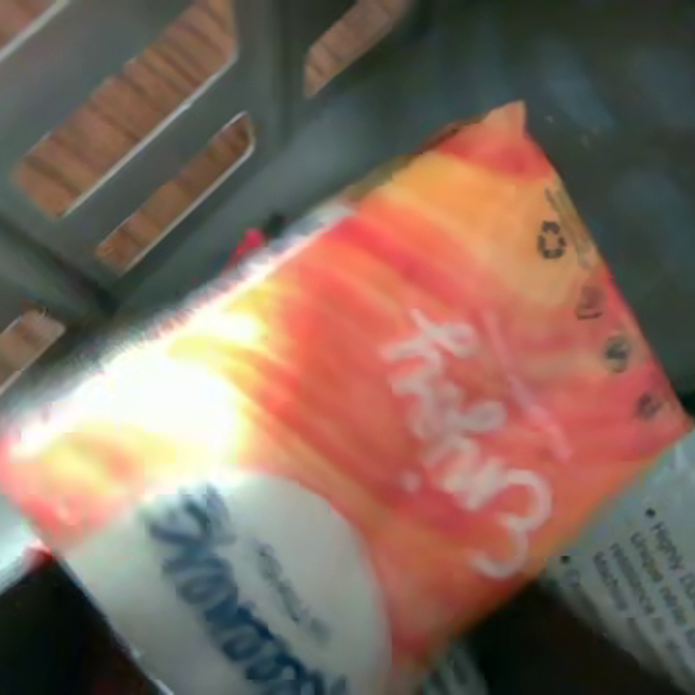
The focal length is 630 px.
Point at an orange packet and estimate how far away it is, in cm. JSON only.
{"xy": [365, 408], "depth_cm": 6.3}
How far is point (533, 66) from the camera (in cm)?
10.6
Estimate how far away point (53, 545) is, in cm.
6.3
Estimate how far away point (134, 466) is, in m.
0.062
